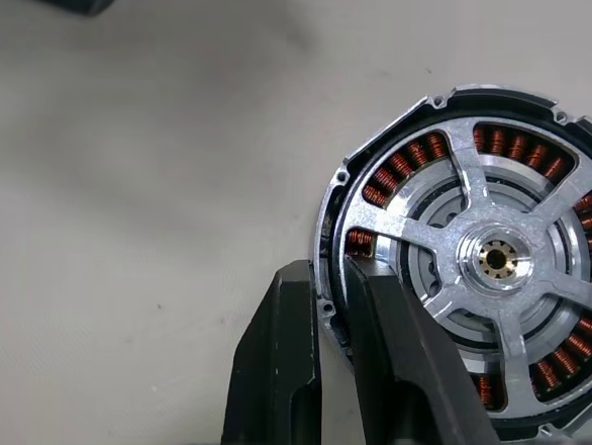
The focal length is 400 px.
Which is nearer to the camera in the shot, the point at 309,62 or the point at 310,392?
the point at 310,392

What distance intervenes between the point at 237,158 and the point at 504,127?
0.082 metres

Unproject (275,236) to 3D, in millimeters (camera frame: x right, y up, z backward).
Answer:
(-7, -4, -130)

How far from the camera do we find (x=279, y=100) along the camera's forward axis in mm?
137

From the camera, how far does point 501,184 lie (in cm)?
11.7

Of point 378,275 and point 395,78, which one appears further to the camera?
point 395,78

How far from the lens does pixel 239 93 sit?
13.5 cm

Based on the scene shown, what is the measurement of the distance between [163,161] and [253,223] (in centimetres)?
3.5

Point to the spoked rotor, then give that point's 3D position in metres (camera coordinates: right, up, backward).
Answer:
[493, 257], at (0.054, -0.010, -0.110)

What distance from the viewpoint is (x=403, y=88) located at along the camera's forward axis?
14.5 cm

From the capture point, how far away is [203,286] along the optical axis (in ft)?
0.410

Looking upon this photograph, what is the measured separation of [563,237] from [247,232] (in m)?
0.092

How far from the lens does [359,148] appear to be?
0.118 meters

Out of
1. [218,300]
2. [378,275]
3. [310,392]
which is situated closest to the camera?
[310,392]

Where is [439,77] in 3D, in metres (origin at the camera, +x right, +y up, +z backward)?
(0.052, 0.053, -0.147)

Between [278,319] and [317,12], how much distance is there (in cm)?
11.8

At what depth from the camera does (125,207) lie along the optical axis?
12.5cm

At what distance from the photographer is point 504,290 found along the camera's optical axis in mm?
108
